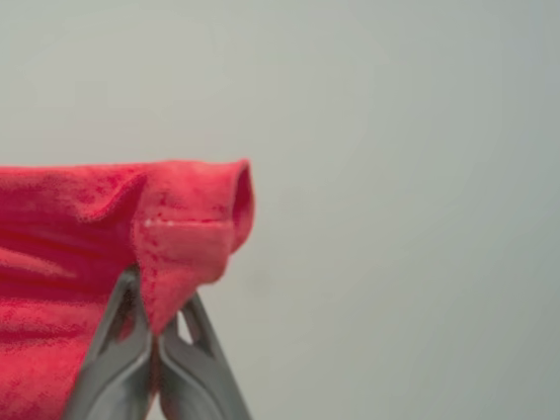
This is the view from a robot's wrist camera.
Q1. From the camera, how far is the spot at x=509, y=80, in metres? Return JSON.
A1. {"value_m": 0.428}

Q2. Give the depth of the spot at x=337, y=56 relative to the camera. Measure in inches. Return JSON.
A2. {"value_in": 16.1}

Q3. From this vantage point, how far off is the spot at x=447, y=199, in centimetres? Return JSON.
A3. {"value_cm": 42.3}

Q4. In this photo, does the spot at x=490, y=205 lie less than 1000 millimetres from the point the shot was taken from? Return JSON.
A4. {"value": true}

